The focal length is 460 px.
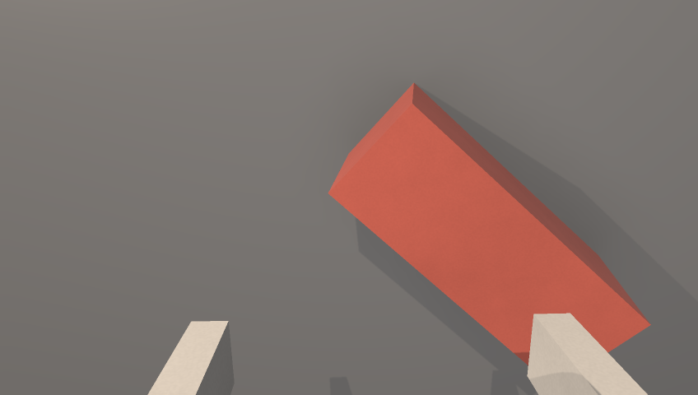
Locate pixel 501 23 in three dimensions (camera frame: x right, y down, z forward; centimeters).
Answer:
(6.9, -7.8, 20.6)

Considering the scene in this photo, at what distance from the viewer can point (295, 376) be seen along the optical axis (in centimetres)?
29.8

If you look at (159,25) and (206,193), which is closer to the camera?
(159,25)

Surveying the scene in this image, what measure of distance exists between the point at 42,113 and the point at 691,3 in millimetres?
323

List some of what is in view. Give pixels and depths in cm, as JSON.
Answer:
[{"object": "block", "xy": [477, 229], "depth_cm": 18.1}]

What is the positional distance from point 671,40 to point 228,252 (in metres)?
0.244

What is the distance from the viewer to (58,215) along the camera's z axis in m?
0.278

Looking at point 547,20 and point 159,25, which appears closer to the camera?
point 547,20

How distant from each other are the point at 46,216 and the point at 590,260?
301mm

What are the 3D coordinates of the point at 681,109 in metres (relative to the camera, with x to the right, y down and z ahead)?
(0.151, -0.040, 0.209)

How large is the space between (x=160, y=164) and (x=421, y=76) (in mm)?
149

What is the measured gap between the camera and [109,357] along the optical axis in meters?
0.315

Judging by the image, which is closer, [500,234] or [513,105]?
[500,234]

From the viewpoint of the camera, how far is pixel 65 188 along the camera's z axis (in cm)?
27.1

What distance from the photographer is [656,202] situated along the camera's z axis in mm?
225

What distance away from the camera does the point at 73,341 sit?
31.5 centimetres

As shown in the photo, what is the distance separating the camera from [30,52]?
0.798ft

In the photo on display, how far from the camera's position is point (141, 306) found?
0.295 metres
